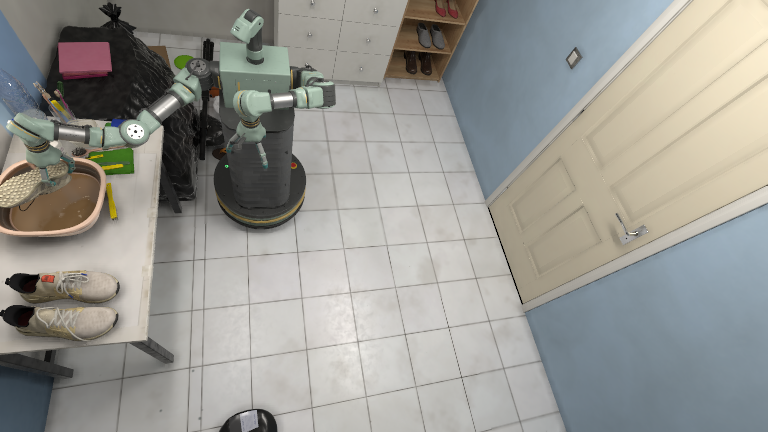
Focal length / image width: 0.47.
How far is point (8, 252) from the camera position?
1377 millimetres

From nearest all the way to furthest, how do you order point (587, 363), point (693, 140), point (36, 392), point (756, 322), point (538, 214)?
point (756, 322) < point (693, 140) < point (36, 392) < point (587, 363) < point (538, 214)

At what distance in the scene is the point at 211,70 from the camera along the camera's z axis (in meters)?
1.503

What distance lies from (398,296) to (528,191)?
1127 millimetres

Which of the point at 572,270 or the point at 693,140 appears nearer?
the point at 693,140

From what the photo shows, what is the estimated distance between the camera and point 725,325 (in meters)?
1.474

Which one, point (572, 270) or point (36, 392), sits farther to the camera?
point (572, 270)

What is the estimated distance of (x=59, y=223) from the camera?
1.418 metres

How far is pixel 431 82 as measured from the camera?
11.624ft

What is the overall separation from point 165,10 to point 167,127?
1396mm

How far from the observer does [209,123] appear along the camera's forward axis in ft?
8.464

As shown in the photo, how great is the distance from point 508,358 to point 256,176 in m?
1.912

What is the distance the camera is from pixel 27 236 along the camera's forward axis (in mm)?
1319

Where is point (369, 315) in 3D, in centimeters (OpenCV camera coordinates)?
(-9.0, 61.9, 233.7)

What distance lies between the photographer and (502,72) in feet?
8.947

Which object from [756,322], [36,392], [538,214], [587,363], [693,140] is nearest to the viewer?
[756,322]

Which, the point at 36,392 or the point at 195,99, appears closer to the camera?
the point at 195,99

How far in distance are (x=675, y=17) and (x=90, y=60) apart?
2.735 metres

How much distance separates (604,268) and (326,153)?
1965 millimetres

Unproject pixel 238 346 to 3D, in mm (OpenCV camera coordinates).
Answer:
(-802, 719, 2071)

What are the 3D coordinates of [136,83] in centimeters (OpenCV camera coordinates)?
(-129.1, -69.1, 196.0)

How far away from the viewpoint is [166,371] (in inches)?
76.10

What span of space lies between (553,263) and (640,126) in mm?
939
